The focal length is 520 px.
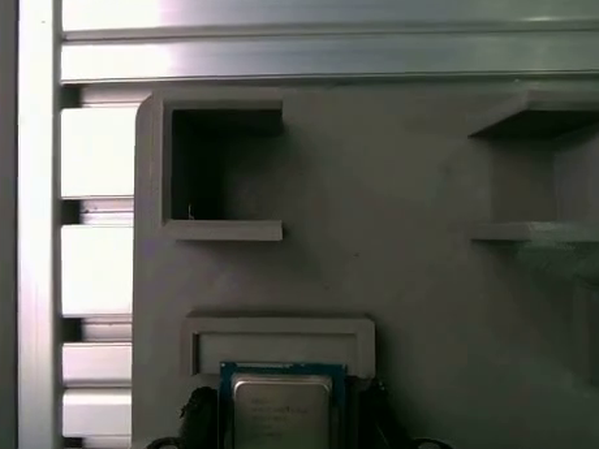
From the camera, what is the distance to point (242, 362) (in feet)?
0.511

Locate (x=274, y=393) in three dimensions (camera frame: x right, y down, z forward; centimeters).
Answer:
(-0.7, 4.9, 15.1)

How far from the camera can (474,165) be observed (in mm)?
171

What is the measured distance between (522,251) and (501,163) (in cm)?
2.9

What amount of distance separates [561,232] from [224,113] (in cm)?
9.3

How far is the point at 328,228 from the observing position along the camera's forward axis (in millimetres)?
169

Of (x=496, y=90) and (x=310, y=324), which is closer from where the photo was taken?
(x=310, y=324)

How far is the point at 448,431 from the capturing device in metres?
0.170

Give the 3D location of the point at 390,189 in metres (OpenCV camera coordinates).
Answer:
(0.029, -0.012, 0.170)

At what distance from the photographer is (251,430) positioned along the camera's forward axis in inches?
5.96

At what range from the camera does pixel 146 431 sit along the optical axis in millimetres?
161

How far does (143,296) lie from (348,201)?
2.83 inches

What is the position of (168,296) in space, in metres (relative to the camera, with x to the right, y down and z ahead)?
(-0.041, 0.022, 0.160)

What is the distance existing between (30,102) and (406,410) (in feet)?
0.534

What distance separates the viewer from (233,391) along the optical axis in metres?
0.151

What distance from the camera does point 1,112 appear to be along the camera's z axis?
0.557 feet

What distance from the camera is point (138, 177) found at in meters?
0.168

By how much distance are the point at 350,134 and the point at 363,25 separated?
0.041 metres

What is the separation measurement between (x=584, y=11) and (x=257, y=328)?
15.6 cm

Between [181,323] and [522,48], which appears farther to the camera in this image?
[522,48]
